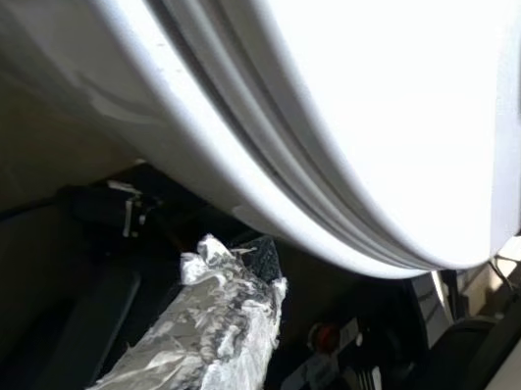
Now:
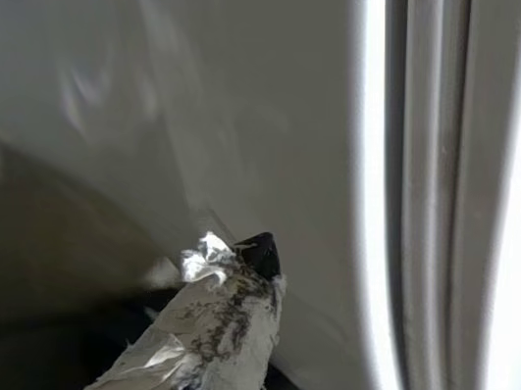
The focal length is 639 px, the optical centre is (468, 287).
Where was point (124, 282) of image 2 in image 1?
[102, 168]
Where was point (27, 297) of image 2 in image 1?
[3, 192]
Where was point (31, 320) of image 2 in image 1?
[16, 216]
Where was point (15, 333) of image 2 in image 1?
[3, 231]
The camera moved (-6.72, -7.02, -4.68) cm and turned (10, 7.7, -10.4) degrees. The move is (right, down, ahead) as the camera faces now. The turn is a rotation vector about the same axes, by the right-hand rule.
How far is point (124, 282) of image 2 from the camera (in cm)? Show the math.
Same point in image 1: (102, 168)
Lens distortion: small
Without the rotation = (102, 168) rotated by (-10, -7.7, 10.4) degrees = (10, 199)
Disparity in x = 10 - 124 = -114 px
Pixels from centre = 10 - 468 = -458 px
Depth = (focal length × move right - pixels from centre × move ahead) / disparity = (639 × (-6.72) - (-458) × (-4.68)) / (-114) = (-4294.08 - 2143.44) / (-114) = -6437.52 / (-114) = 56.5 cm
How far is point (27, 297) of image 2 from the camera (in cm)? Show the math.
Same point in image 1: (3, 192)
Lens distortion: too large to triangulate
Estimated depth ≈ 50.0 cm
